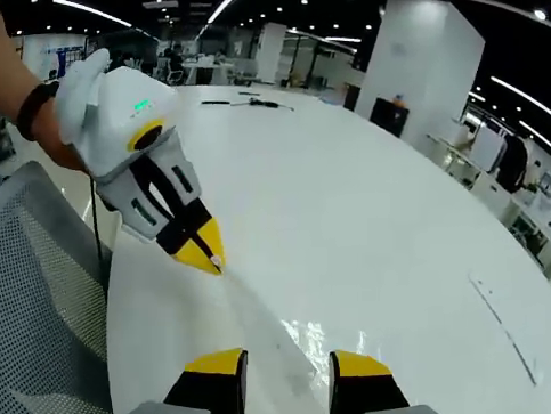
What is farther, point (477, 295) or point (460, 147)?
point (460, 147)

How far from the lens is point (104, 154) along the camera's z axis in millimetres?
113

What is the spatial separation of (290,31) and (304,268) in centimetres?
518.2

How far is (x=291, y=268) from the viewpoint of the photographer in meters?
0.291

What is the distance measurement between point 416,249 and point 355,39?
532.2 centimetres

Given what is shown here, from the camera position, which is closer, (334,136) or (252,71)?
(334,136)

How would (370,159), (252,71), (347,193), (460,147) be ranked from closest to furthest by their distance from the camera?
(347,193) < (370,159) < (460,147) < (252,71)

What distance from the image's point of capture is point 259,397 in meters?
0.159

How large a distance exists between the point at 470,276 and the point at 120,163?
21.69 inches

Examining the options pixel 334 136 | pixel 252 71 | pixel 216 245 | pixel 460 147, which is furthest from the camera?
pixel 252 71

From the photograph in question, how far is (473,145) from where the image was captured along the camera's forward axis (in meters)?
1.572

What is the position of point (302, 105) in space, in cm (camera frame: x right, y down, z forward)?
(14.1, -55.1, 121.0)

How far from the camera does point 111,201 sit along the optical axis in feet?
0.494

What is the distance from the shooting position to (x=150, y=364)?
0.161 m

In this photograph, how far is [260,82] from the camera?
12.669 feet

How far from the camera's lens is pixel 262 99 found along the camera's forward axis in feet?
3.686

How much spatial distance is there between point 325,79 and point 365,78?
2.630 metres

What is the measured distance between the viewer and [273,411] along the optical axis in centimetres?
14.9

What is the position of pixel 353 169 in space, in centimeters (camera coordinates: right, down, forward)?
(20.2, -10.2, 60.5)

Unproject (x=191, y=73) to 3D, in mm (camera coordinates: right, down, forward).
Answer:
(-1420, -2271, 3416)

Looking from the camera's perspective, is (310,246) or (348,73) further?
(348,73)

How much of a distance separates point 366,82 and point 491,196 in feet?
5.595

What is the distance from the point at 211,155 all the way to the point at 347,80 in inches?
186.11
